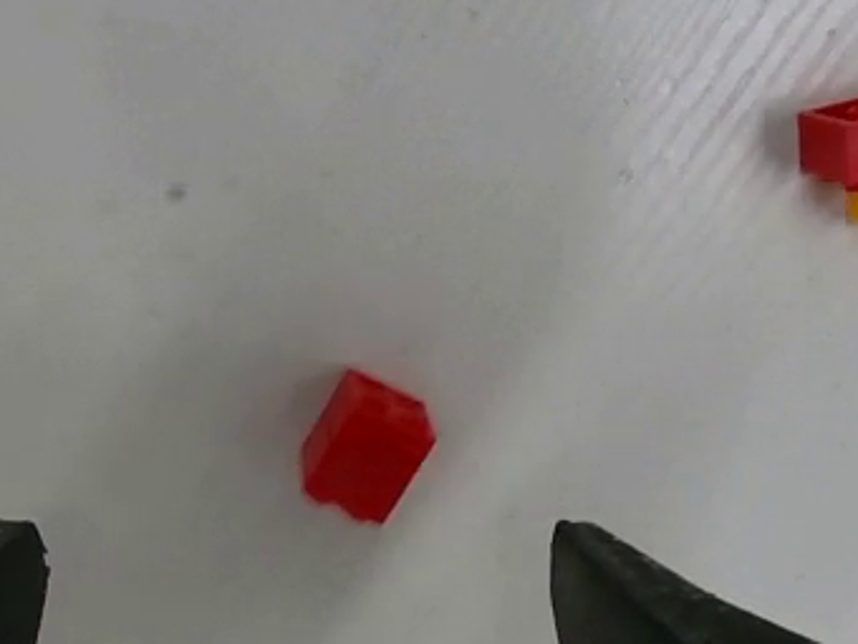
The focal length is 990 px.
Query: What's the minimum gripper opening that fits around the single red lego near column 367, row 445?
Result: 2.0 centimetres
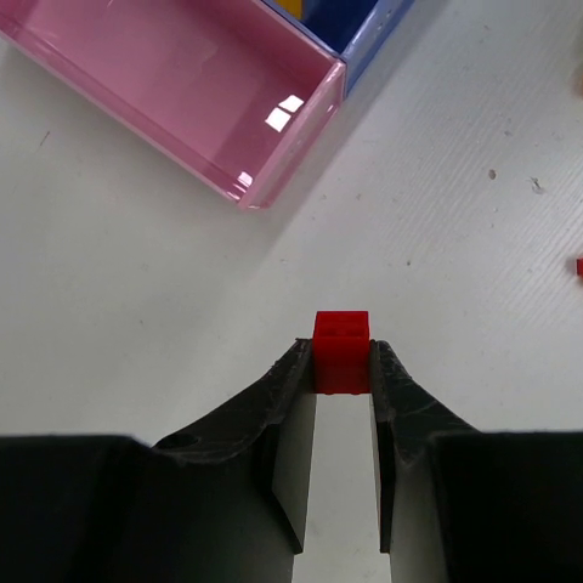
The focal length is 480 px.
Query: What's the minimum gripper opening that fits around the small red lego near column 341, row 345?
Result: 1.6 centimetres
